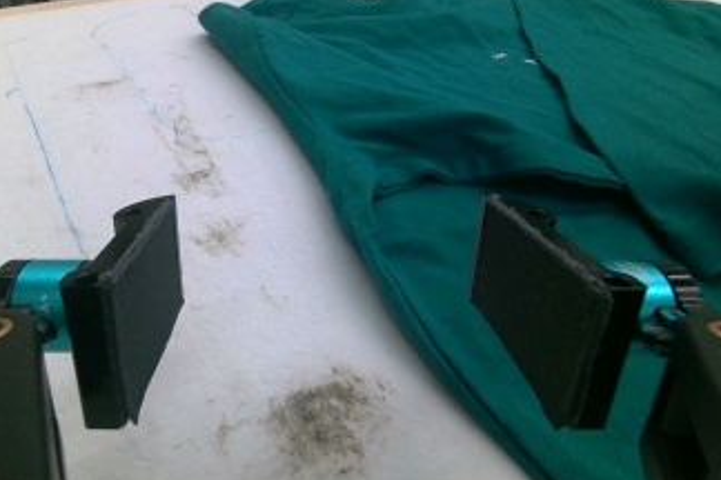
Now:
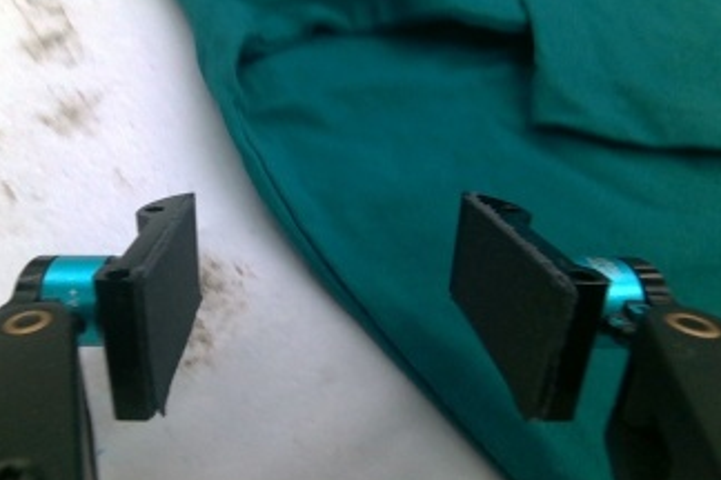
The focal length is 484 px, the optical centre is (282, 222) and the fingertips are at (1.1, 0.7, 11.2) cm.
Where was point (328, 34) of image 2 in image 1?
[434, 182]
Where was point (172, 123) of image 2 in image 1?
[306, 250]
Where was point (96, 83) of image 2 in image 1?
[238, 212]
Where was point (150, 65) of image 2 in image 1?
[282, 200]
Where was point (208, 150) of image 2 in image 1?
[340, 275]
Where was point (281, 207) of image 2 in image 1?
[420, 329]
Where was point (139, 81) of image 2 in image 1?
[274, 212]
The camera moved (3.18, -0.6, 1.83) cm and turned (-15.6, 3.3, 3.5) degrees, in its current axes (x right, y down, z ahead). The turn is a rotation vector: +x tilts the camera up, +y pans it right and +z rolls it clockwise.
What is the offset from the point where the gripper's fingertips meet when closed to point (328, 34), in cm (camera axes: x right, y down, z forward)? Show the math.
Same point in image 1: (434, 182)
Lens distortion: small
With the camera's turn undone = (434, 182) rotated by (15.6, -3.3, -3.5) degrees = (405, 36)
Parallax in x = 405 - 328 = 77 px
Pixels from centre = 405 - 282 = 123 px
Depth = (focal length · move right - pixels from centre · move ahead) / parallax = (484 · 3.18 - 123 · 1.83) / 77 = (1539.12 - 225.09) / 77 = 1314.03 / 77 = 17.1 cm
Right of the camera = (x - centre x) · depth / focal length = (328 - 282) · 17.1 / 484 = 1.6 cm
Down from the camera = (y - centre y) · depth / focal length = (34 - 222) · 17.1 / 484 = -6.6 cm
Offset = (right, down, depth) - fingertips = (1.6, -6.6, 17.1) - (1.1, 0.7, 11.2) = (0.5, -7.3, 5.9) cm
Would the fingertips close on that exact spot? no
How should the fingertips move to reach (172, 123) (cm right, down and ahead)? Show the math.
Same point in image 1: (306, 250)
Lens distortion: small
With the camera's turn undone = (306, 250) rotated by (15.6, -3.3, -3.5) degrees = (276, 116)
Parallax in x = 276 - 172 = 104 px
Pixels from centre = 276 - 282 = -6 px
Depth = (focal length · move right - pixels from centre · move ahead) / parallax = (484 · 3.18 - (-6) · 1.83) / 104 = (1539.12 - (-10.98)) / 104 = 1550.1 / 104 = 14.9 cm
Right of the camera = (x - centre x) · depth / focal length = (172 - 282) · 14.9 / 484 = -3.4 cm
Down from the camera = (y - centre y) · depth / focal length = (123 - 222) · 14.9 / 484 = -3.0 cm
Offset = (right, down, depth) - fingertips = (-3.4, -3.0, 14.9) - (1.1, 0.7, 11.2) = (-4.5, -3.7, 3.7) cm
Would the fingertips close on that exact spot? no
